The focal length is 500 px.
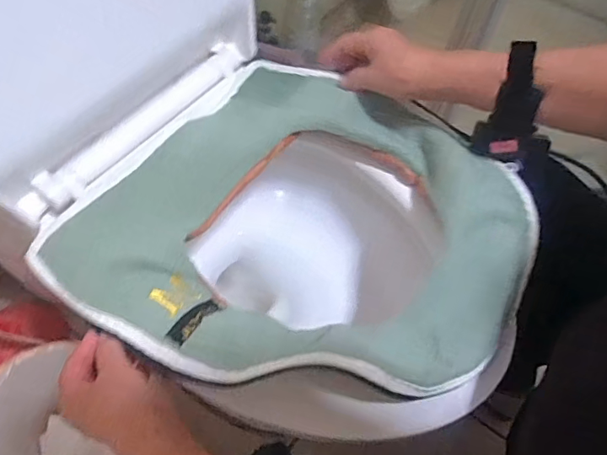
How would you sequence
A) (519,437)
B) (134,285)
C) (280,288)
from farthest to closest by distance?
(280,288) > (519,437) > (134,285)

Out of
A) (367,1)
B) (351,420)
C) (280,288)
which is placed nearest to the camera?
(351,420)

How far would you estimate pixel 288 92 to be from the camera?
1.812 ft

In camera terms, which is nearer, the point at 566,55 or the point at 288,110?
the point at 566,55

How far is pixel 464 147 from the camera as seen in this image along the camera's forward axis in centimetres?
49.3

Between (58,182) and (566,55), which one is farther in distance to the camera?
(58,182)

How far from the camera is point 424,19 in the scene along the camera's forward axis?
1.272 m

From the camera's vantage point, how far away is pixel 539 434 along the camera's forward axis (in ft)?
1.582

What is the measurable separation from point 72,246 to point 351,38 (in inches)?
13.13

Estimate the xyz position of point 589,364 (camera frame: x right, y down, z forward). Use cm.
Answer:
(28.8, 13.8, 49.9)

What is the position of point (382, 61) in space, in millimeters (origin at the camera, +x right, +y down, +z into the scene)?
(75, -158, 475)

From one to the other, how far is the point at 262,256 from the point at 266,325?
271 mm

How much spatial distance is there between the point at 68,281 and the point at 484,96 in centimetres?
39.8

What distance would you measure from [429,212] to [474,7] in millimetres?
997

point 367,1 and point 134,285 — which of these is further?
point 367,1

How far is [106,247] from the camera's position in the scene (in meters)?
0.437

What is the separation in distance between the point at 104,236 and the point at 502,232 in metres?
0.356

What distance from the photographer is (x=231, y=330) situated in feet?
1.387

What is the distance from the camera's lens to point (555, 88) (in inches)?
16.03

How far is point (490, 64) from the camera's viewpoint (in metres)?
0.433

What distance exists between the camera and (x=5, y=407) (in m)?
0.605

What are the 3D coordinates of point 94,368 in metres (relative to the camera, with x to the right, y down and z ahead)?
(-0.168, 0.114, 0.399)

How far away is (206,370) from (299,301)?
31.0cm
